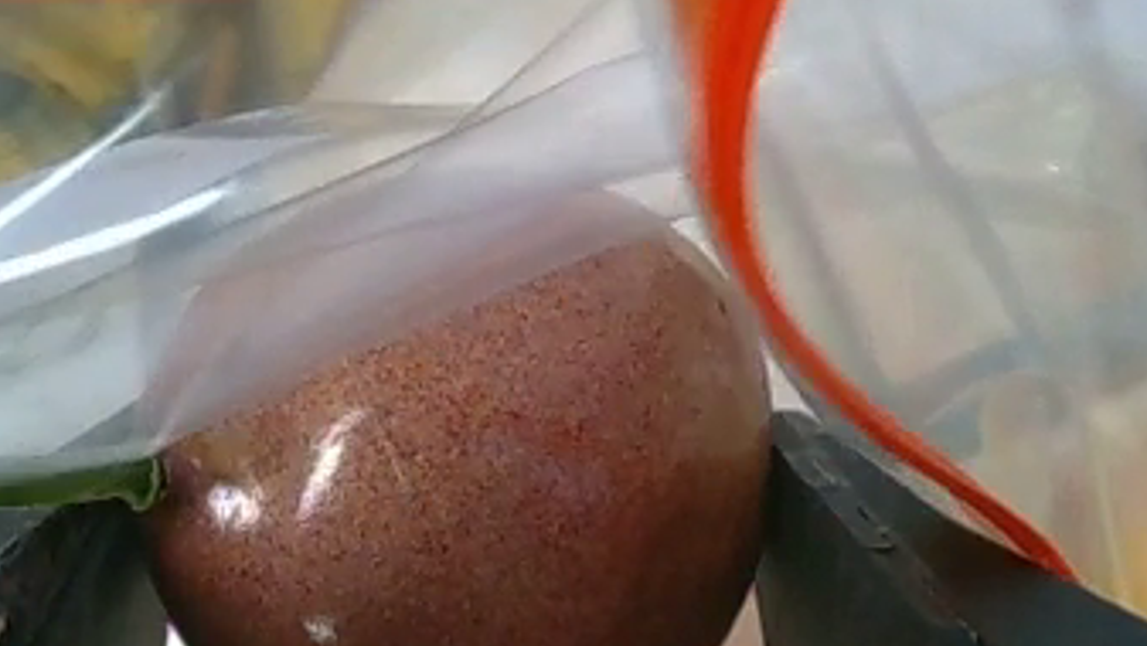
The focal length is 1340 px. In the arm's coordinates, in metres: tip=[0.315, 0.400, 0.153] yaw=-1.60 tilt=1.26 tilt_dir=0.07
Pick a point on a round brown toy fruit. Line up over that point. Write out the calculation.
Round brown toy fruit: pixel (447, 447)
Where the gripper would land: (480, 433)
Error right in the picture ≈ 0.009 m (as if seen from straight overhead; perspective puts the point's pixel left of the landing spot)
Error up in the picture ≈ -0.011 m
Picture right, in the arm's axes = (cos(yaw), sin(yaw)) = (cos(-1.60), sin(-1.60)) = (-0.029, -1.000)
Picture up, in the arm's axes = (-sin(yaw), cos(yaw)) = (1.000, -0.029)
Move = error right × picture right + error up × picture up = 0.009 × (-0.029, -1.000) + (-0.011) × (1.000, -0.029) = (-0.011, -0.009) m
Goal = tip + move = (0.315, 0.400) + (-0.011, -0.009) = (0.304, 0.391) m
Distance to move = √((-0.011)² + (-0.009)²) = 0.014 m
Lined up already (within 0.02 m)? 0.014 < 0.02, so yes
